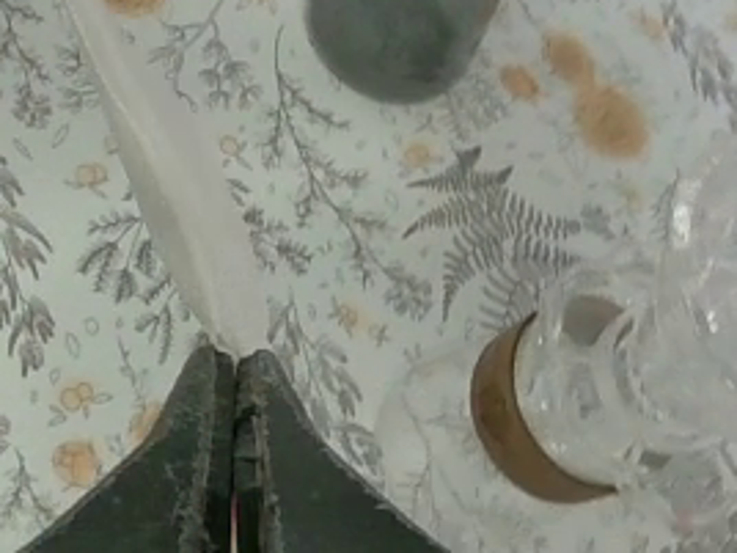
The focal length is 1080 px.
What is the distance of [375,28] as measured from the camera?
19.96 inches

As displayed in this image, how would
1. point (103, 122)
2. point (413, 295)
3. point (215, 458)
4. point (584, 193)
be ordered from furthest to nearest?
1. point (584, 193)
2. point (413, 295)
3. point (103, 122)
4. point (215, 458)

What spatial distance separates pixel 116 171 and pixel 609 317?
22.3cm

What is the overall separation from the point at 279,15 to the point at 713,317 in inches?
11.45

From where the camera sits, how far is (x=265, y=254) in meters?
0.482

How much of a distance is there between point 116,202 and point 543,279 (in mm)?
210

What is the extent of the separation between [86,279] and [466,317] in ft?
0.581

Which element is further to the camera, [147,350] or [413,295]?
[413,295]

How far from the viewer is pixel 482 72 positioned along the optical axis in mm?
570

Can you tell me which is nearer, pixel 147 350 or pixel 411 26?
pixel 147 350

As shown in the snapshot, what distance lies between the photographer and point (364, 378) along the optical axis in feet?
1.573

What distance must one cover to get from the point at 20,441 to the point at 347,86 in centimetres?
23.6

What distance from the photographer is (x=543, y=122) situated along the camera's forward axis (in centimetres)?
57.3

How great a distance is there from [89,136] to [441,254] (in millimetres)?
174

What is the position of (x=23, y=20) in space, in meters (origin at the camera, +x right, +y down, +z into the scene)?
(-0.158, -0.117, 0.476)

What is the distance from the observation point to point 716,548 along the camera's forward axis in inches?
20.45

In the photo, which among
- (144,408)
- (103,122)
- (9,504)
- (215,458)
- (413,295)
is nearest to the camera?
(215,458)

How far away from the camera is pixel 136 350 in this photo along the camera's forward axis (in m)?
0.442

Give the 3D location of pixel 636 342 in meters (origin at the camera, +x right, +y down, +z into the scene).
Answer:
(0.082, 0.020, 0.347)

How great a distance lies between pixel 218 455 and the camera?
0.345ft

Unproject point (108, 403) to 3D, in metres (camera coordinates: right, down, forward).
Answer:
(-0.106, 0.051, 0.430)

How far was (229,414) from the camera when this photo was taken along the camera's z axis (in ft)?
0.390
